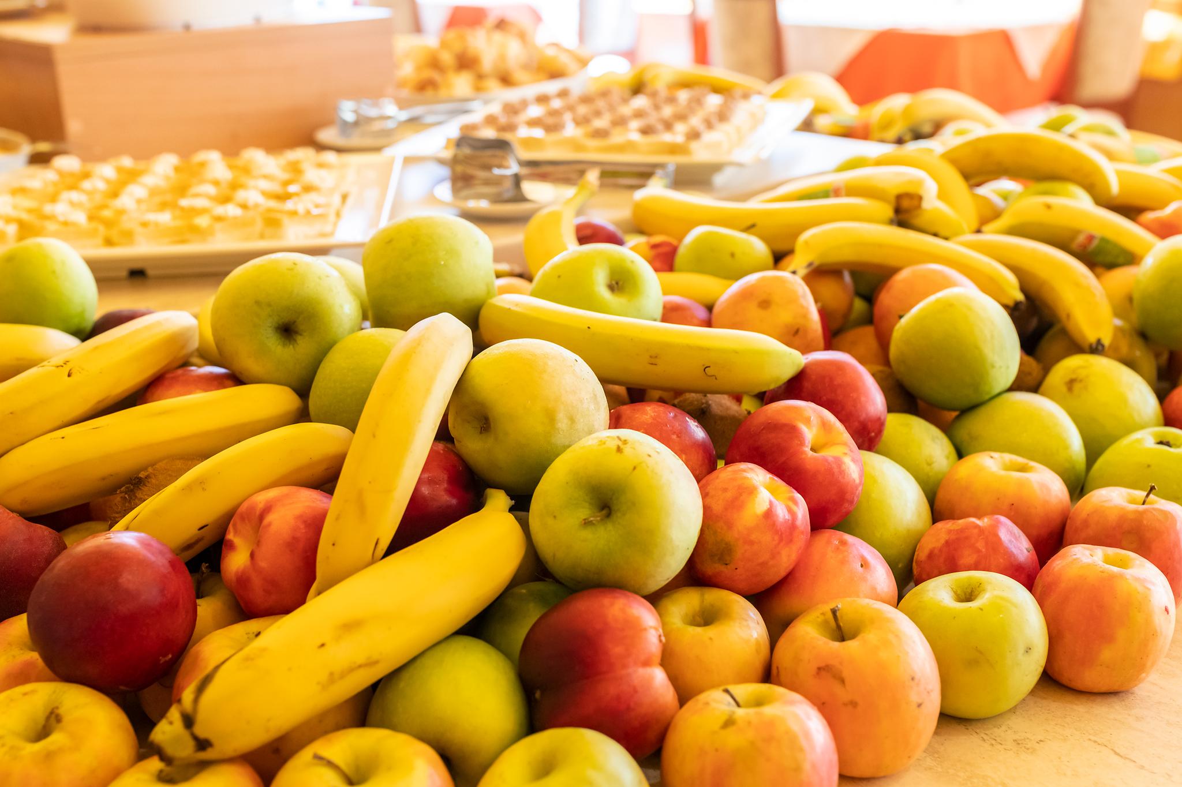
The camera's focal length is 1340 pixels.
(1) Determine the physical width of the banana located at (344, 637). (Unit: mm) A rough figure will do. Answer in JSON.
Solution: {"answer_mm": 39}
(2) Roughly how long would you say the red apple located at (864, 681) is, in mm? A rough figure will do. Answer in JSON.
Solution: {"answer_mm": 77}
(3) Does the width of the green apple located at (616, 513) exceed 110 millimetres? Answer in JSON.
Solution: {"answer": false}
